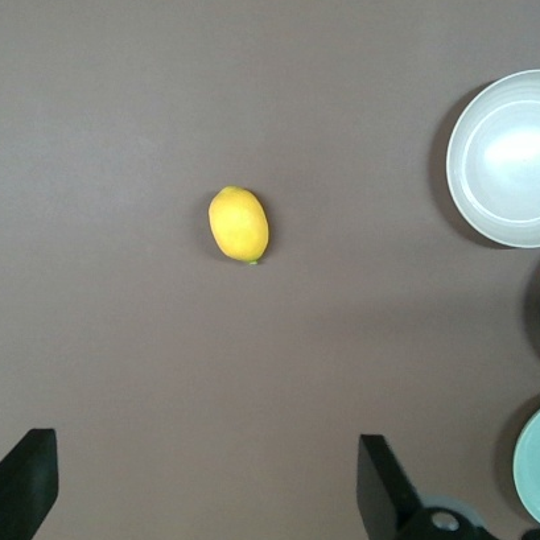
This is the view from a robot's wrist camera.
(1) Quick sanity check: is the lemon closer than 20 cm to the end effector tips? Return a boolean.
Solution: False
